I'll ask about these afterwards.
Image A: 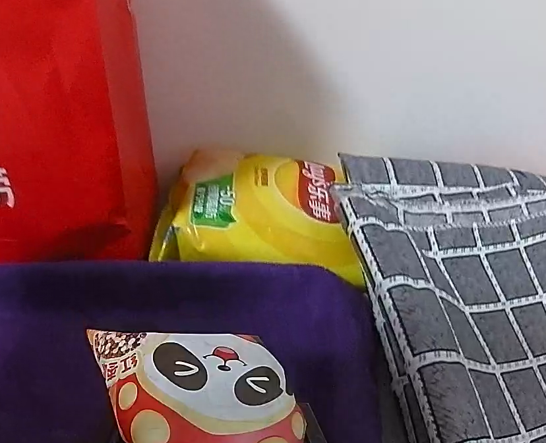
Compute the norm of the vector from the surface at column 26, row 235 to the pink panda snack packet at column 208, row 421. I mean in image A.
~19.0 cm
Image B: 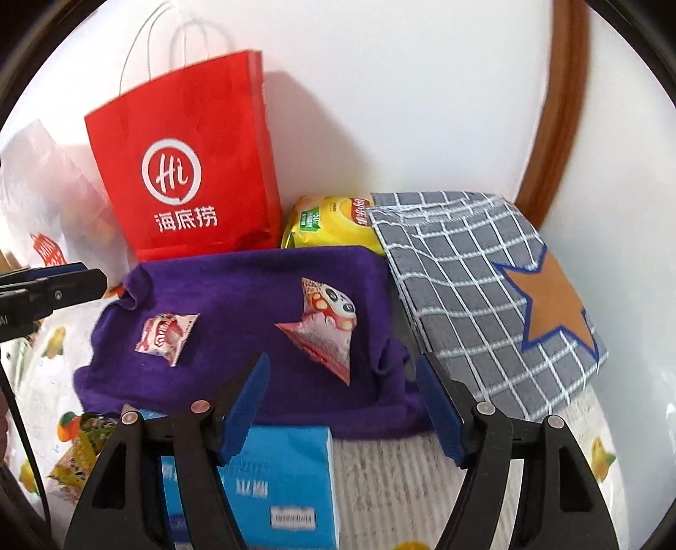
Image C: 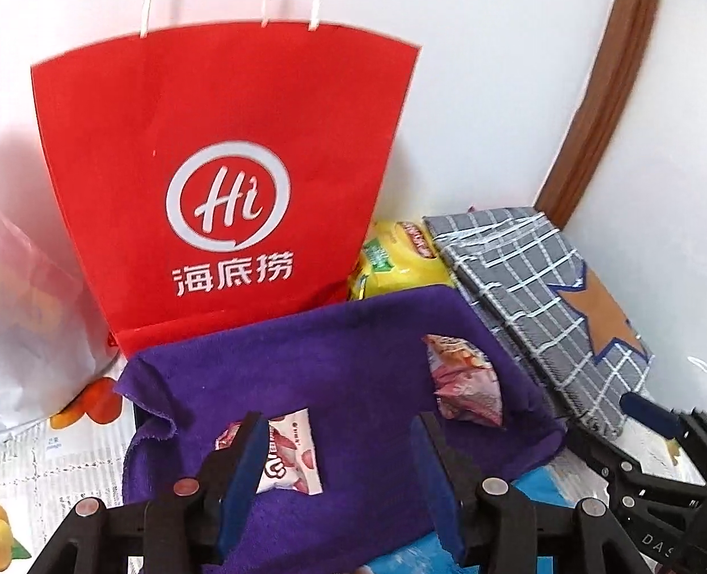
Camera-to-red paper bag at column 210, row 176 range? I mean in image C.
~19.8 cm
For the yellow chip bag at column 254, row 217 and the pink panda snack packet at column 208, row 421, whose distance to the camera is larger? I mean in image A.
the yellow chip bag
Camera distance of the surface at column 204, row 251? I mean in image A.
~24.0 cm
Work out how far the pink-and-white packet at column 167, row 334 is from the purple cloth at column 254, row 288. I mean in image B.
~12.1 cm
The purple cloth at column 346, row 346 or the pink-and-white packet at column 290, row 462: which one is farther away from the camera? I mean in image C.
the purple cloth
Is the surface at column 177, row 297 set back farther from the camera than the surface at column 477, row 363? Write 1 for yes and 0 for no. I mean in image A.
1
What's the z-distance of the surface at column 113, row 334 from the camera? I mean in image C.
~24.0 cm
